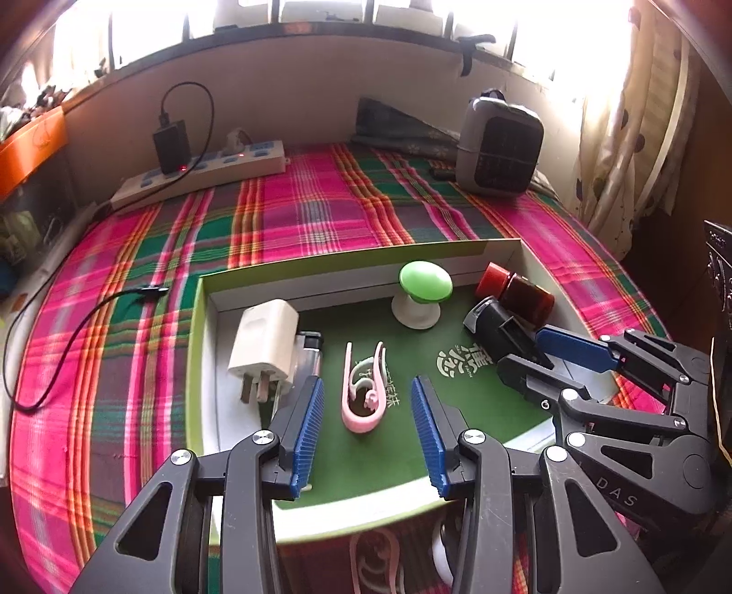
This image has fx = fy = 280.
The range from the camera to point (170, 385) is 14 centimeters.
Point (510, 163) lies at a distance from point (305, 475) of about 38 centimeters.
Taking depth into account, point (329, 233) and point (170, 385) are 18 centimeters apart.
